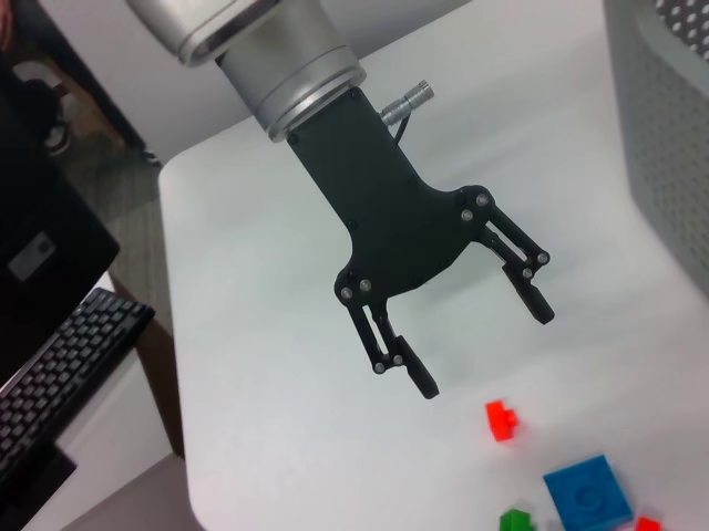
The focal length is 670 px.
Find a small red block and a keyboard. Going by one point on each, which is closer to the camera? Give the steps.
Small red block: at (501, 419), depth ≈ 35.5 cm
Keyboard: at (68, 365), depth ≈ 81.3 cm
Depths: 35.5 < 81.3
Closer: small red block
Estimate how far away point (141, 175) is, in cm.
215.6
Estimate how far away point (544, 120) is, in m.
0.508
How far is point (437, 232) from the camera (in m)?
0.300
